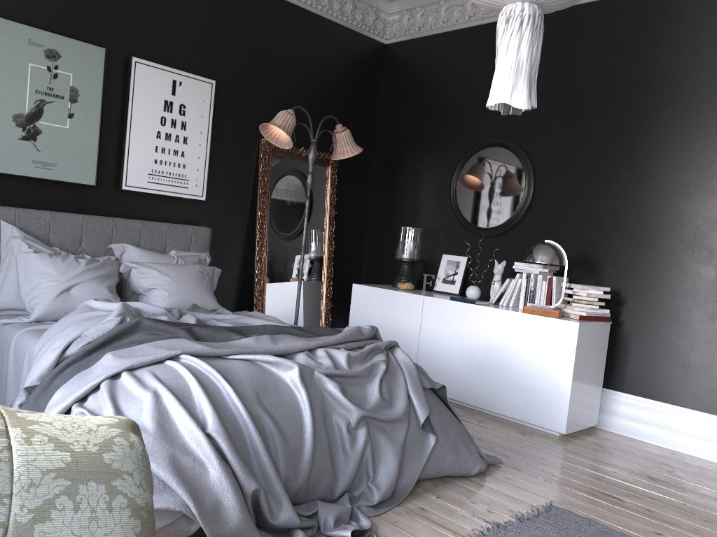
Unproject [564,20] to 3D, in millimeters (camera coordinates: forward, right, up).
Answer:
(5409, 1790, 2271)

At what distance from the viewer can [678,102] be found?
186 inches

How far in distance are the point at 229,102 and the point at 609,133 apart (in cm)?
330

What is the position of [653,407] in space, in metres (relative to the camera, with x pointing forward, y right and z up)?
(4.77, 2.27, -0.98)

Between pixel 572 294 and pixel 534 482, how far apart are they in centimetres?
180

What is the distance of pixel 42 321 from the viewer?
3.98 meters

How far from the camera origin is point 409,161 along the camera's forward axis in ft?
21.7

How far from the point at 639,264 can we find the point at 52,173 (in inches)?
179

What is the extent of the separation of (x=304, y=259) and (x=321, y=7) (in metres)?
2.52

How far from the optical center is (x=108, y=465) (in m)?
1.00

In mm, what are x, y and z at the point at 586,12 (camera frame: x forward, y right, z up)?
(5269, 1934, 2283)

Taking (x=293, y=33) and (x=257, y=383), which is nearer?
(x=257, y=383)

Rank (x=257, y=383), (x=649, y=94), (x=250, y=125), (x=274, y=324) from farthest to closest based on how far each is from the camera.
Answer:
(x=250, y=125) → (x=649, y=94) → (x=274, y=324) → (x=257, y=383)

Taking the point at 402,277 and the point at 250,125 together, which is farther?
the point at 402,277

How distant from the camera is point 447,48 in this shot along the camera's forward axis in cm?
631

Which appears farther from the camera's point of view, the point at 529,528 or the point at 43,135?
the point at 43,135

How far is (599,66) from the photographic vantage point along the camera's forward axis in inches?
204

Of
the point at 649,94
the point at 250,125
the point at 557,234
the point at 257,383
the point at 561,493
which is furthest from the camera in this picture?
the point at 250,125

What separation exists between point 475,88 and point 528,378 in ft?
9.55

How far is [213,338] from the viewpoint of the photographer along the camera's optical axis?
10.7 feet

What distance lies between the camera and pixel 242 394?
2804 millimetres

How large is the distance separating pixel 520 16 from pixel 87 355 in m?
2.40

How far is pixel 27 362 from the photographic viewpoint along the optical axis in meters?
3.50
